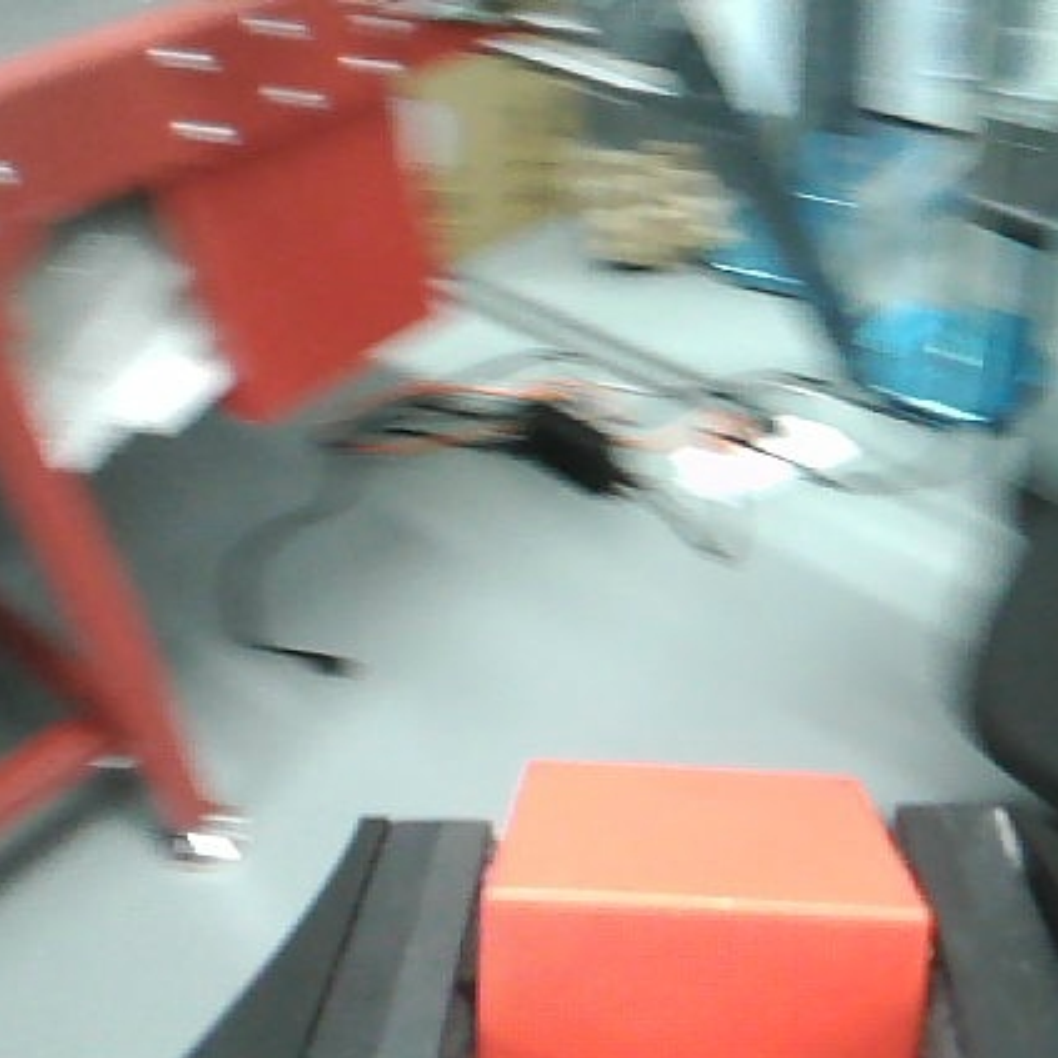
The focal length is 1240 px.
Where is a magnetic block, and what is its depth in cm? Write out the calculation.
Location: (704, 944)
Endpoints: (481, 981), (926, 981)
Apparent size = 926 - 481 = 445 px
Actual size ≈ 3.3 cm
Depth = focal length · actual size / apparent size = 1240 · 3.3 / 445 = 9.2 cm
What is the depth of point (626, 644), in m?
1.560
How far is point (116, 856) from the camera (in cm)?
133.1
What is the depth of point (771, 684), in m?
1.497
